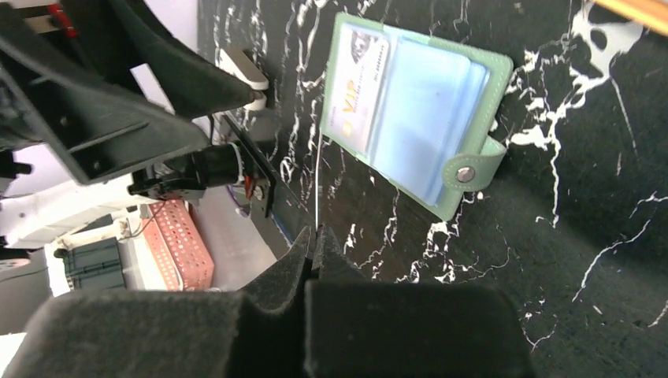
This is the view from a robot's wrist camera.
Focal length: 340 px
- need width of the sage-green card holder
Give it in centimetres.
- 10.0 centimeters
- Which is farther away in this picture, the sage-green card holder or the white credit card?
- The white credit card
